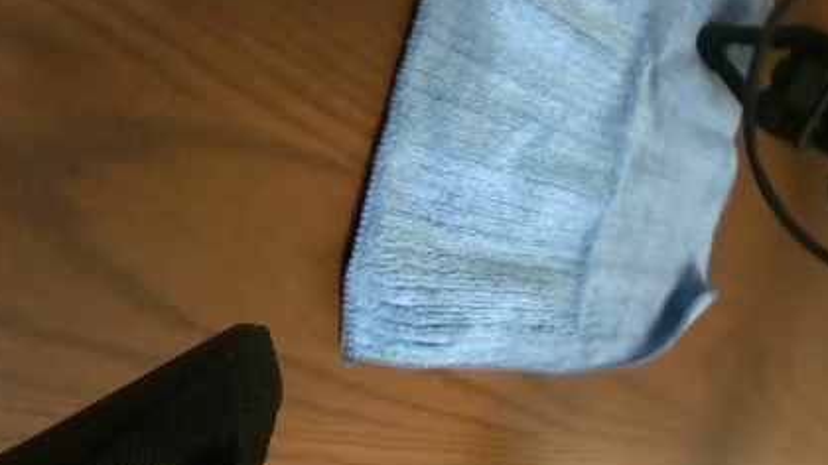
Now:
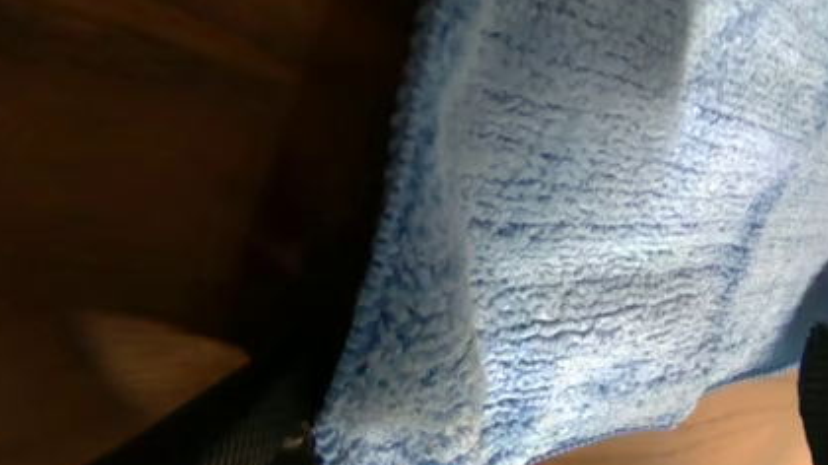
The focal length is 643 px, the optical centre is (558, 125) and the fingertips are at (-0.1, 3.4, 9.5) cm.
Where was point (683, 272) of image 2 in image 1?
[541, 268]
